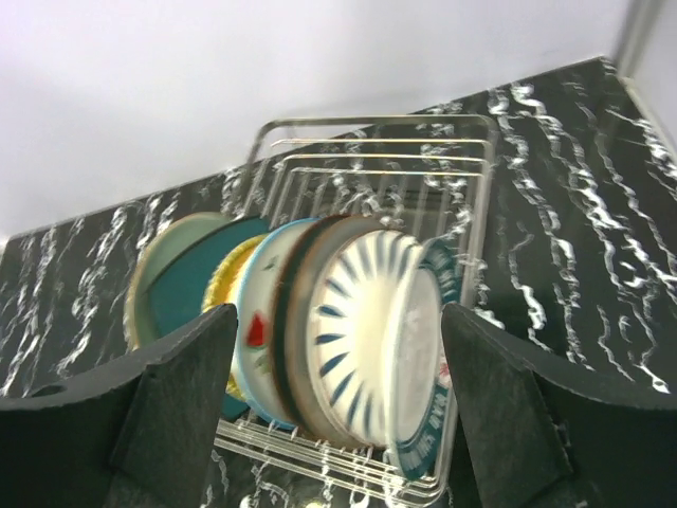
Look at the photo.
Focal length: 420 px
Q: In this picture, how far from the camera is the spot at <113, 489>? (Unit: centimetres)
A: 7.1 centimetres
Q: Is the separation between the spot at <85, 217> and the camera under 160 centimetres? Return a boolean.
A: true
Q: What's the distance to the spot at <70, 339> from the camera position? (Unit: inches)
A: 25.9 inches
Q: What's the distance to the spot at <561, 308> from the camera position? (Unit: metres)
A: 0.459 metres
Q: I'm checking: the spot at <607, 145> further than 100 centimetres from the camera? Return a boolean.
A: false
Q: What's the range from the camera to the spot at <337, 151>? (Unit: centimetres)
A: 65.9 centimetres
